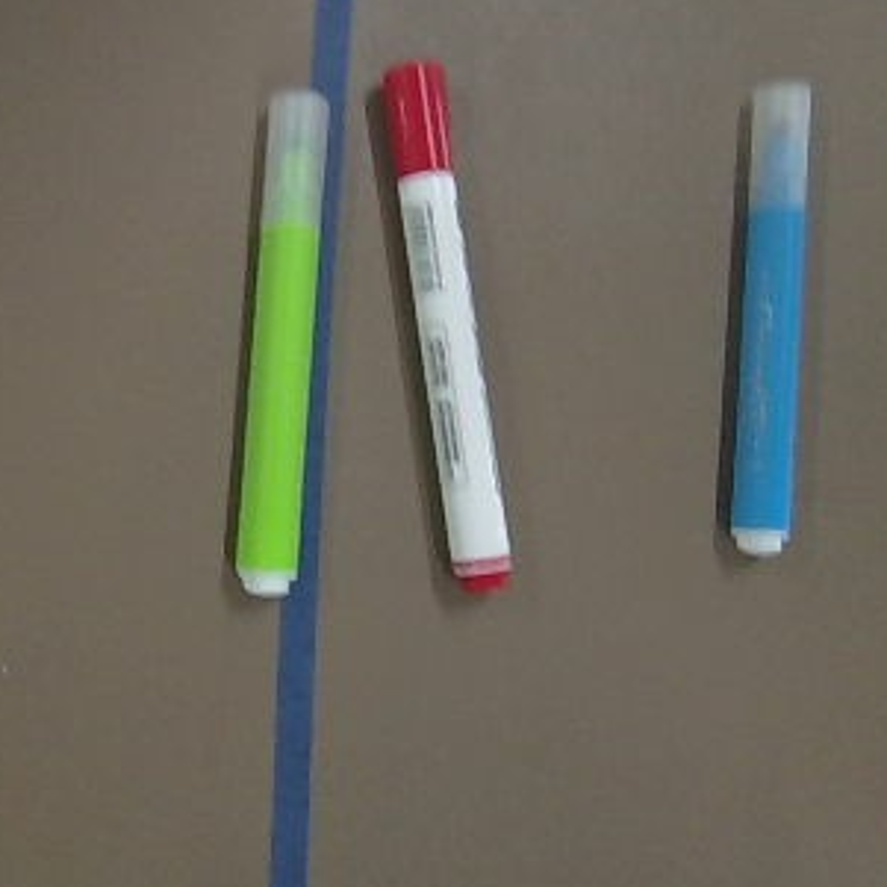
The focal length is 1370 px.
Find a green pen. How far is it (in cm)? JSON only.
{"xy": [299, 113], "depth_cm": 36.2}
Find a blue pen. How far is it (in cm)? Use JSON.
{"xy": [782, 101], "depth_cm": 38.0}
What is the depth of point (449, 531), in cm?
36.3
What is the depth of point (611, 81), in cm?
38.1
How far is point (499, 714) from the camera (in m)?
0.374
